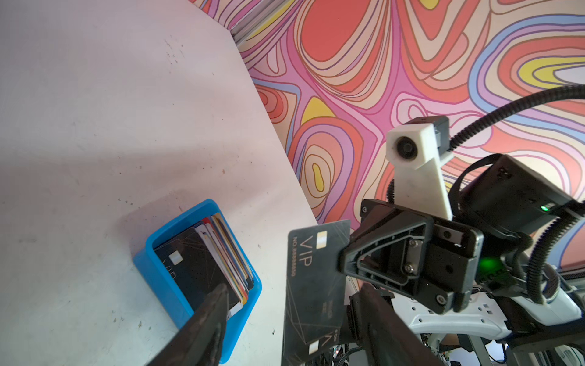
**Question:** What's the z-distance of the spot at (373, 192) from the camera?
**Answer:** 0.658 m

**Question:** For the log: distance between the spot at (170, 59) and the spot at (494, 224)?
**Answer:** 0.486 m

**Question:** Could you estimate how far the spot at (170, 59) is from the camera?
**Answer:** 0.346 m

**Question:** Guess how far the spot at (494, 224) is from the lens.
**Answer:** 0.194 m

